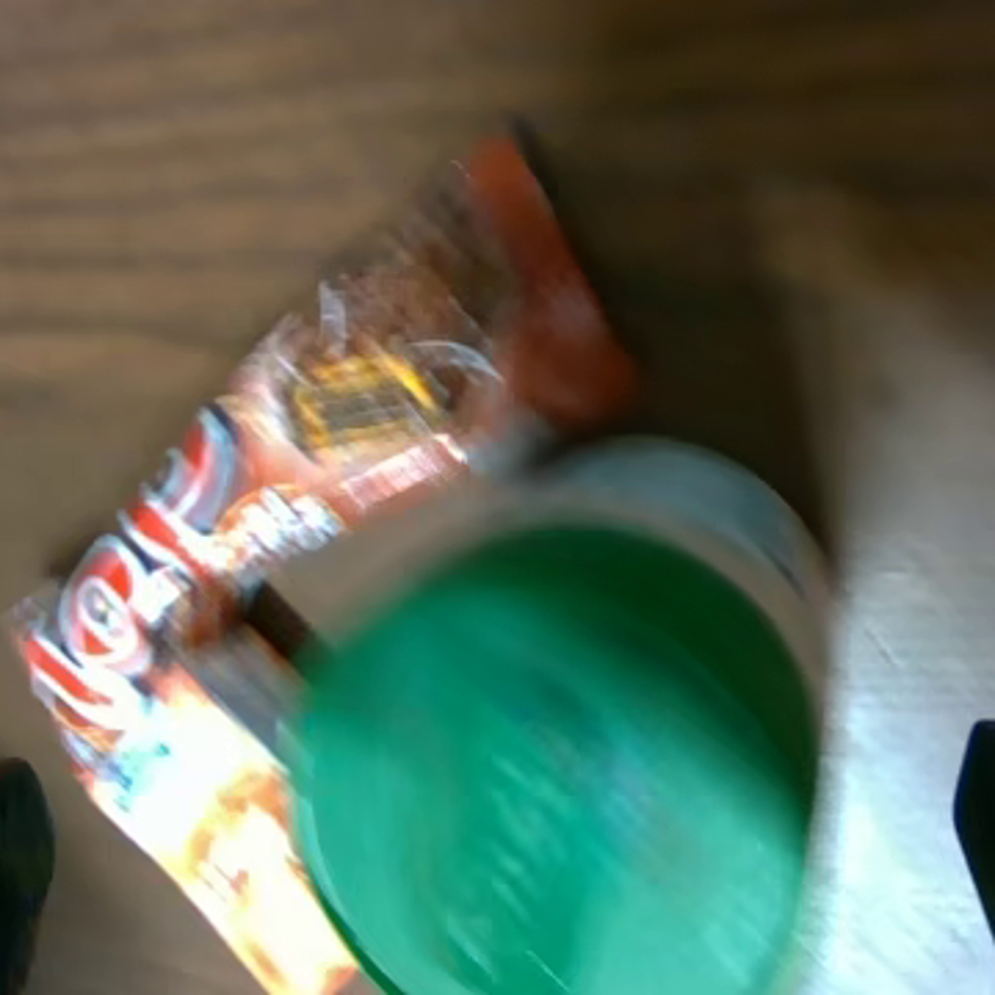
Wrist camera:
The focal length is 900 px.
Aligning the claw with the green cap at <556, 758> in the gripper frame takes 0.8 centimeters to the right and 0.4 centimeters up.
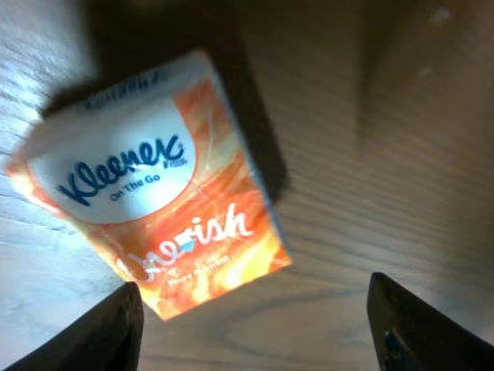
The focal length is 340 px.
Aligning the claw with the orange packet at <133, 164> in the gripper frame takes 2.8 centimeters to the left and 4.1 centimeters up.
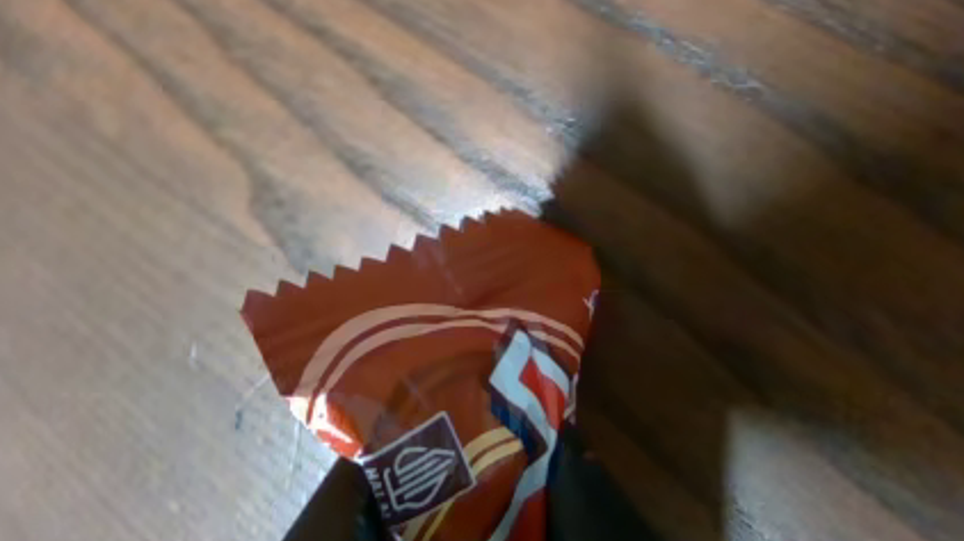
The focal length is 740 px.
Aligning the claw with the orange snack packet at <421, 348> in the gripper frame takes 0.3 centimeters to the left and 2.4 centimeters up.
